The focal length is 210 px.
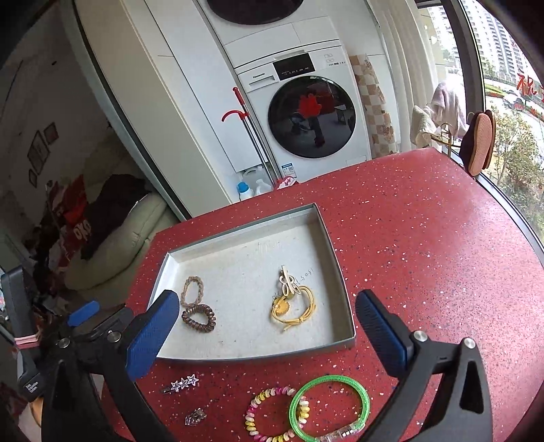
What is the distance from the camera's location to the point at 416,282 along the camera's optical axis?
7.64 inches

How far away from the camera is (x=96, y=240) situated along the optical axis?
95.7 cm

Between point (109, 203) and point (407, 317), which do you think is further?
point (109, 203)

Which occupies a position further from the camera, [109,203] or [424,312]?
[109,203]

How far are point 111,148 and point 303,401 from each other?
170.7 centimetres

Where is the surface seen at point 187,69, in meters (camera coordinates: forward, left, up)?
(0.828, 0.435, 0.892)

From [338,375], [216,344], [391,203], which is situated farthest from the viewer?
[391,203]

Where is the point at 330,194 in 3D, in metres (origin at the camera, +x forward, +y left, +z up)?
(0.370, -0.118, 0.070)

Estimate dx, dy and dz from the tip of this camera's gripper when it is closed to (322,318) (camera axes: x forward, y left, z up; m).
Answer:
(0.084, -0.062, -0.060)

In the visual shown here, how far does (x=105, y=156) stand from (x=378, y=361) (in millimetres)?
1778

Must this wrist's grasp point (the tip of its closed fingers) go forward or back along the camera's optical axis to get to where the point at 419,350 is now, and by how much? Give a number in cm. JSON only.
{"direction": "back", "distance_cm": 7.7}

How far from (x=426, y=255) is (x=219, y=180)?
0.96 m

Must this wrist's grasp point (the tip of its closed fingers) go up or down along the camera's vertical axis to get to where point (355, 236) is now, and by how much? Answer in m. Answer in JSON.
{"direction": "up", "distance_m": 0.031}

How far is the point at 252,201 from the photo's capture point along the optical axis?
1.491ft

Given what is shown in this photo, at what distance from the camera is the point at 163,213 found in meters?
1.08

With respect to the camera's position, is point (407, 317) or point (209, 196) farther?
point (209, 196)

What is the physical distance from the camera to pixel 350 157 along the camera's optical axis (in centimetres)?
115.7

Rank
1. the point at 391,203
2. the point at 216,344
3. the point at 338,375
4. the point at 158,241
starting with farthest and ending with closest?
the point at 158,241
the point at 391,203
the point at 216,344
the point at 338,375

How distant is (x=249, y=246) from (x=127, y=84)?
3.131 feet

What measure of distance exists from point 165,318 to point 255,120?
3.765 ft

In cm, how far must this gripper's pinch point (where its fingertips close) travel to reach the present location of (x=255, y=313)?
14.0

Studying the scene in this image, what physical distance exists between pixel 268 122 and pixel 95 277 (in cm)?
135.3

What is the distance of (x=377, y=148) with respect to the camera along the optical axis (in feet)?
3.75

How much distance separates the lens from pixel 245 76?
2.809 feet

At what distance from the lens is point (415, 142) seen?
0.60 meters

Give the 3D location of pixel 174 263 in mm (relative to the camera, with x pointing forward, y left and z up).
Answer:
(383, 182, -62)

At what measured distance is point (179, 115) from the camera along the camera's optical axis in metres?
0.75
